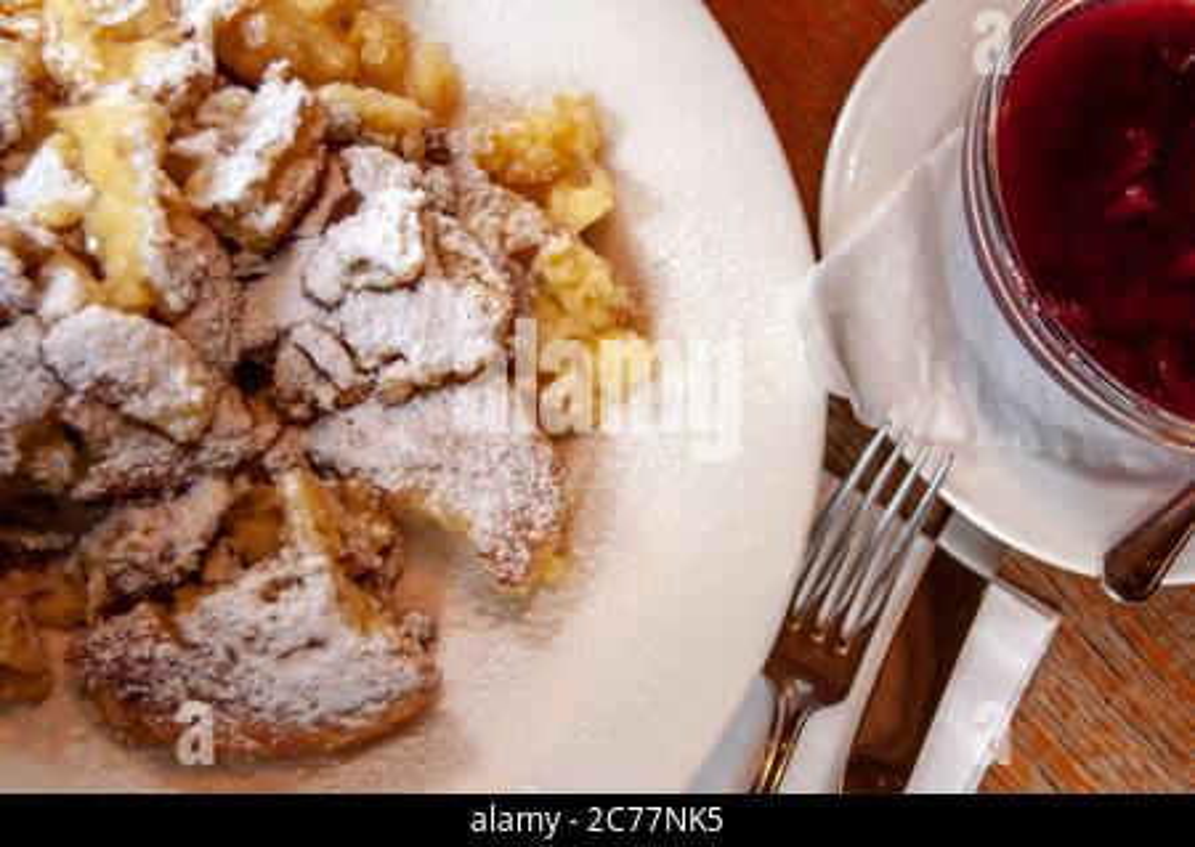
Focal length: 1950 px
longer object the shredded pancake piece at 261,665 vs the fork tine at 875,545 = the shredded pancake piece
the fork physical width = 2.3 cm
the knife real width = 1.8 cm
